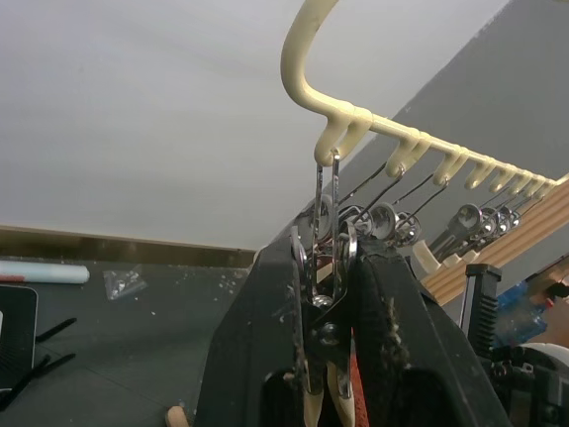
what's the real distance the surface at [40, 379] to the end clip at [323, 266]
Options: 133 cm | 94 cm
94 cm
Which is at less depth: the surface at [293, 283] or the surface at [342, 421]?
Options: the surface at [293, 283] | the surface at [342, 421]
the surface at [293, 283]
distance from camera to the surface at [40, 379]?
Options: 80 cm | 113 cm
80 cm
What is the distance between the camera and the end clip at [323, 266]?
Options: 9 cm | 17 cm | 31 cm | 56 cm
9 cm
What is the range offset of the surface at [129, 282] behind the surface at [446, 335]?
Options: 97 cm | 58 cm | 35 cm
97 cm
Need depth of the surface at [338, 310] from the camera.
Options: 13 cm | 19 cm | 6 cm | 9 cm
9 cm
